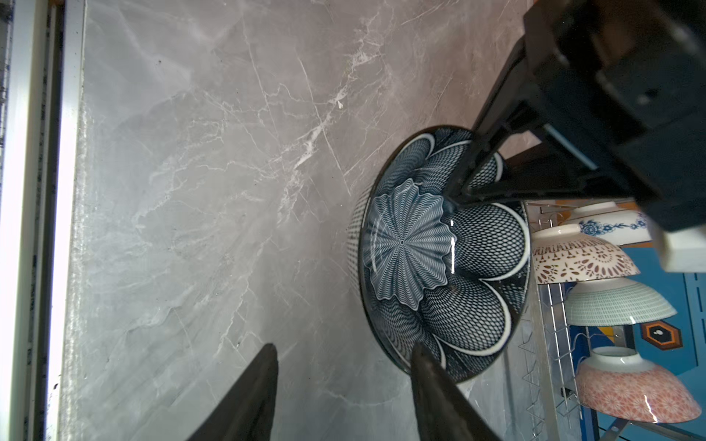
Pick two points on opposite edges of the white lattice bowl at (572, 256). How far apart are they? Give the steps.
Actual span: about 5.2 cm
Edge pixels: (583, 233), (587, 280)
Span in pixels = sqrt((587 - 583)^2 + (280 - 233)^2) = 47 px
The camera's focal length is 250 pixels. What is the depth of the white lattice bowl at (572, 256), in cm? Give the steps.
Distance = focal length * actual span / span in pixels = 250 * 5.2 / 47 = 27.7 cm
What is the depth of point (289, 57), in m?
0.239
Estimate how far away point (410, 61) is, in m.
0.326
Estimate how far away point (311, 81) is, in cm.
24.9
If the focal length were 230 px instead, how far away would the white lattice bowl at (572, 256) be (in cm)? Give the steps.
Distance = focal length * actual span / span in pixels = 230 * 5.2 / 47 = 25.4 cm
